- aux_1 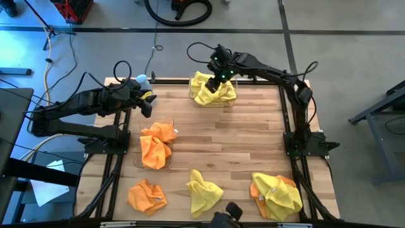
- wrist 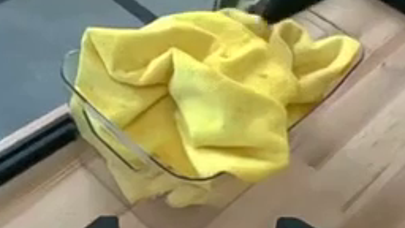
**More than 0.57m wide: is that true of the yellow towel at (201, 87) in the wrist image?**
No

